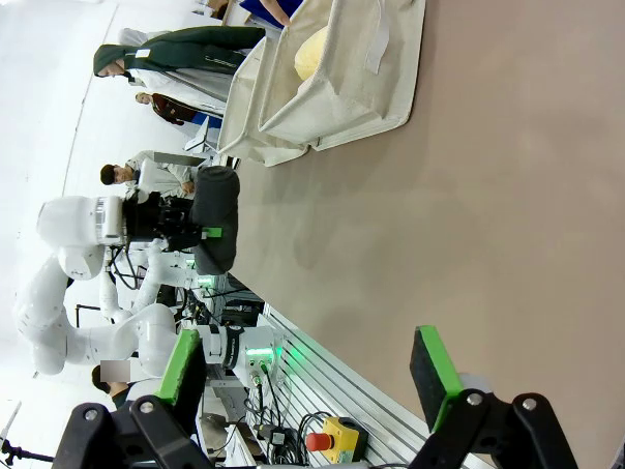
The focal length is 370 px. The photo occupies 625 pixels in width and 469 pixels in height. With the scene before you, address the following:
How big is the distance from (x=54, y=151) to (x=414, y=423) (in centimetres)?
506.5

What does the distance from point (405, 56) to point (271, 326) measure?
883 mm

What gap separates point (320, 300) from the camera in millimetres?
578

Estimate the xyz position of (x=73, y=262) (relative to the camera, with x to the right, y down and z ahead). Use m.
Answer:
(-0.433, 0.049, 0.581)

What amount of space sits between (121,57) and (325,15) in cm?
180.4

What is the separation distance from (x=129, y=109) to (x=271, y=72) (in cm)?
466.7

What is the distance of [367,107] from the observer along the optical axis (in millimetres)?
425

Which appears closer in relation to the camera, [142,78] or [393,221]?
[393,221]

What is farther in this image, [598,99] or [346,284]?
[346,284]

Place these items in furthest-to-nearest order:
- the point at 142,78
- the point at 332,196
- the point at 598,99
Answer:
the point at 142,78 > the point at 332,196 > the point at 598,99

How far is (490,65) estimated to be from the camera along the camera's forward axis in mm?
326

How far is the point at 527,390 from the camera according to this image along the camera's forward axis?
24.4 centimetres

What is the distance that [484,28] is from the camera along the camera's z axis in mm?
334

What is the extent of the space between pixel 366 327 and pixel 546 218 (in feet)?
0.863

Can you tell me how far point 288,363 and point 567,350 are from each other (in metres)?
0.844

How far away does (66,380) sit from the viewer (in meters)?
3.648

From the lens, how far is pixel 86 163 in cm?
413.6

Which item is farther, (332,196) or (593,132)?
(332,196)

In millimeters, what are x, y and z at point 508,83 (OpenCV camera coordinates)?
(188, -146, 304)

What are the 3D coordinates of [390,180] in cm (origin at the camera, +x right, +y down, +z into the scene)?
(9.8, -6.8, 46.0)

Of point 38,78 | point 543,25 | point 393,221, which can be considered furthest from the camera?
point 38,78

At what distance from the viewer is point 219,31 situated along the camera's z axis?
1.754 m

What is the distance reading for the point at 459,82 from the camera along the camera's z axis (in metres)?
0.365
